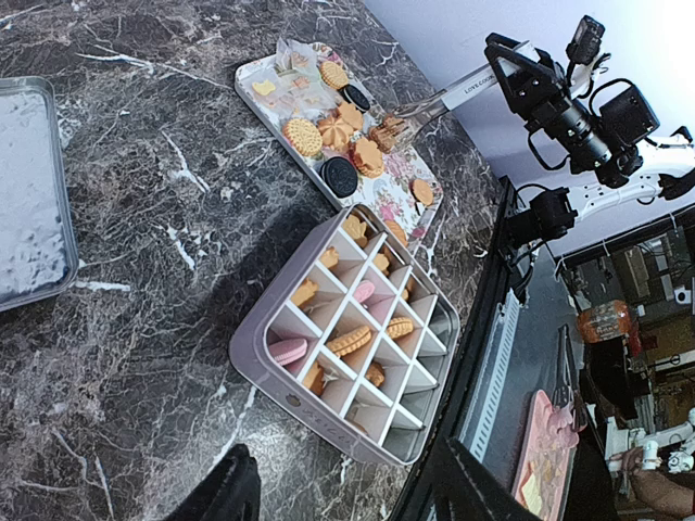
Suppose the image is mirrored top-to-bottom; is the orange cookie at pixel (349, 113) then positioned lower in it than the brown cookie at pixel (349, 342)?
Options: yes | no
Answer: yes
A horizontal line sweeps up the photo from the bottom edge. Which of the orange cookie at pixel (349, 113) or the brown cookie at pixel (349, 342) does it touch first?
Options: the orange cookie | the brown cookie
Answer: the brown cookie
Towing the brown cookie at pixel (349, 342) and the orange cookie at pixel (349, 113) away from the lens together, is the brown cookie at pixel (349, 342) the trailing one?
Options: yes | no
Answer: yes
